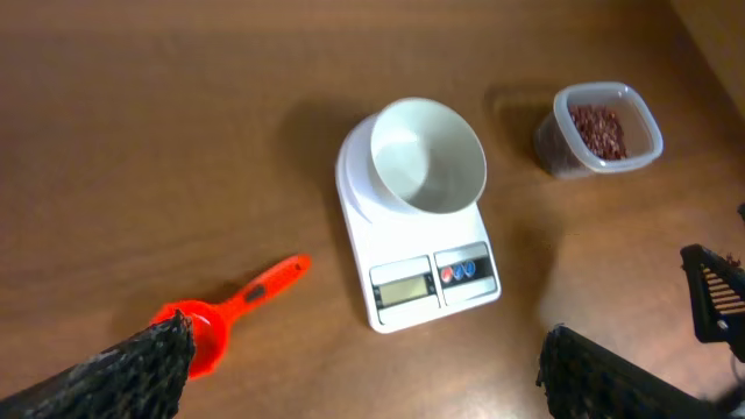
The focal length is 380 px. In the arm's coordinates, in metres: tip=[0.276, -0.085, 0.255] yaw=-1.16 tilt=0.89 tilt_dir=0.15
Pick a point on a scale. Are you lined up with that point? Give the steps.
Scale: at (423, 251)
Going straight down, the gripper lands at: (279, 357)
Error right in the image: about 0.132 m
Error up in the image: about 0.103 m
Image right, in the arm's axes = (cos(yaw), sin(yaw)) = (cos(-1.16), sin(-1.16)) = (0.399, -0.917)
Image up, in the arm's axes = (-sin(yaw), cos(yaw)) = (0.917, 0.399)
Move = error right * image right + error up * image up = 0.132 * (0.399, -0.917) + 0.103 * (0.917, 0.399) = (0.147, -0.080) m
New position = tip + move = (0.276, -0.085) + (0.147, -0.080) = (0.423, -0.165) m
Distance to move = sqrt(0.147^2 + (-0.080)^2) = 0.167 m
Lined up (within 0.02 m)? 0.167 >= 0.02, so no
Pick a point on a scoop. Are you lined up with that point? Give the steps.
Scoop: at (213, 318)
Going straight down, the gripper lands at: (279, 357)
Error right in the image: about -0.056 m
Error up in the image: about 0.029 m
Image right, in the arm's axes = (cos(yaw), sin(yaw)) = (cos(-1.16), sin(-1.16)) = (0.399, -0.917)
Image up, in the arm's axes = (-sin(yaw), cos(yaw)) = (0.917, 0.399)
Move = error right * image right + error up * image up = -0.056 * (0.399, -0.917) + 0.029 * (0.917, 0.399) = (0.004, 0.063) m
New position = tip + move = (0.276, -0.085) + (0.004, 0.063) = (0.280, -0.022) m
Distance to move = sqrt(0.004^2 + 0.063^2) = 0.063 m
Lined up (within 0.02 m)? 0.063 >= 0.02, so no
